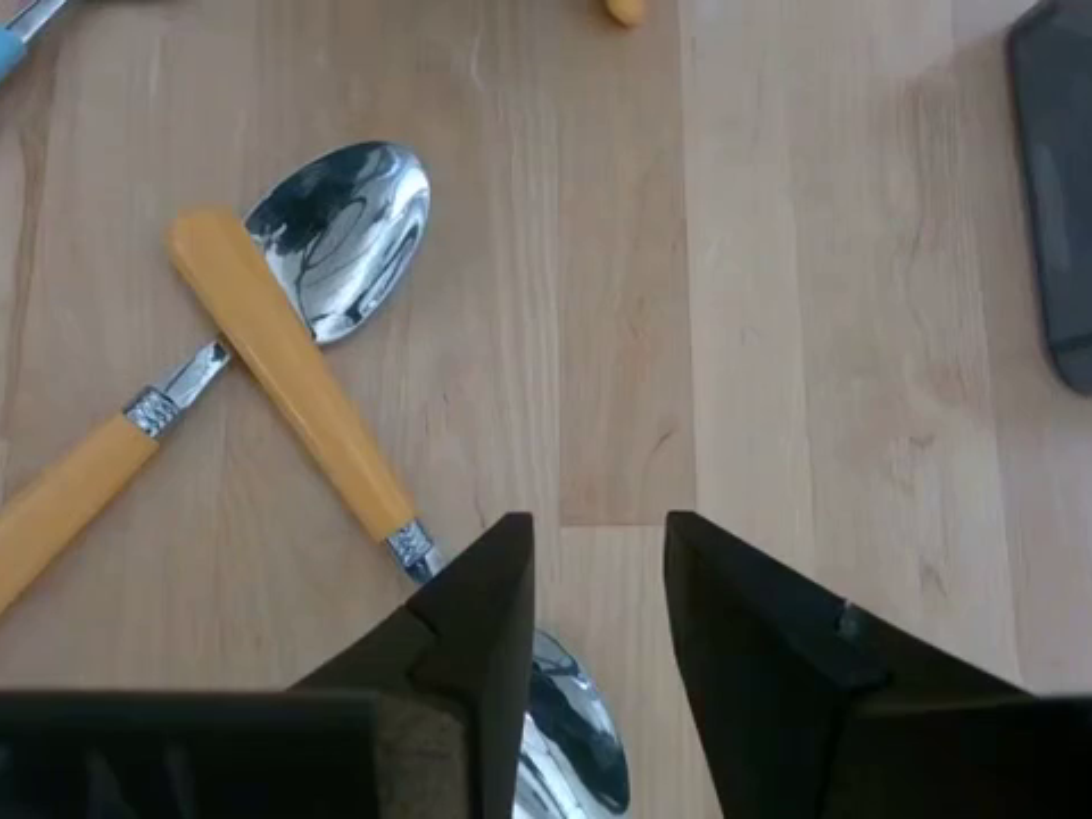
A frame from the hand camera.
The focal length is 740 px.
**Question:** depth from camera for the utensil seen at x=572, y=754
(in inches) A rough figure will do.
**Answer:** ~7 inches

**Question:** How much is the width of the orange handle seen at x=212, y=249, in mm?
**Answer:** ~16 millimeters

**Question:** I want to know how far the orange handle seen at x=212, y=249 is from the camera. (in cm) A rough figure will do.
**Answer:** ~18 centimeters

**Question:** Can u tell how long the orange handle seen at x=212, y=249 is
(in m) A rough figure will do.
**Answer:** ~0.09 meters

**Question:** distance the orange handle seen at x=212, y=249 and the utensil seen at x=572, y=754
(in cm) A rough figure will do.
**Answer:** ~16 centimeters

